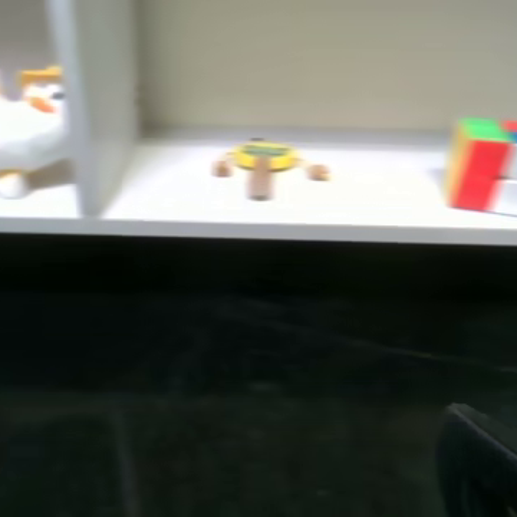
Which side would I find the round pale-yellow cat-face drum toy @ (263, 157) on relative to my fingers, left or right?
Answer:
right
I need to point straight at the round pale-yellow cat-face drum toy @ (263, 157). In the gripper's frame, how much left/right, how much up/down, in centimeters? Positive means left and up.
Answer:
-3.5, -2.9
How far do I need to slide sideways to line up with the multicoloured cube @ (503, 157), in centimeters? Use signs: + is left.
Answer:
-18.0
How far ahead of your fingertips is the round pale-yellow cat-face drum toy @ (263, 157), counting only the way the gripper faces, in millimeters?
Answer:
294
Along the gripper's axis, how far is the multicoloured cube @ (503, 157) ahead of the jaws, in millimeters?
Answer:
221
